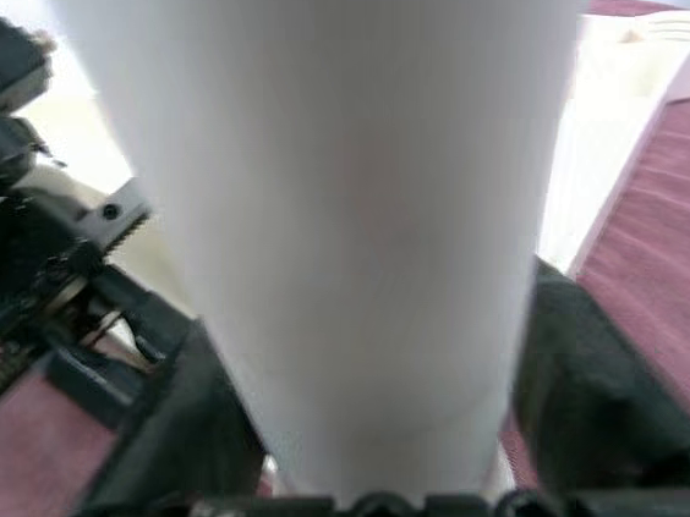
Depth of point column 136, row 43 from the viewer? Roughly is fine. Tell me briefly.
Looks like 5cm.
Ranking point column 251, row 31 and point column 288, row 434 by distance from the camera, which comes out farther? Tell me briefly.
That's point column 288, row 434.
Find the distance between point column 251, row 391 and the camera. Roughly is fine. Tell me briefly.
It's roughly 6cm from the lens.
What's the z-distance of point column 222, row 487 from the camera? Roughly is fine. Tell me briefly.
Roughly 6cm.
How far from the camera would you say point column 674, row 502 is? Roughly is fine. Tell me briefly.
5cm from the camera.
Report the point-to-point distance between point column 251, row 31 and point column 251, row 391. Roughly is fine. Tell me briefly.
4cm
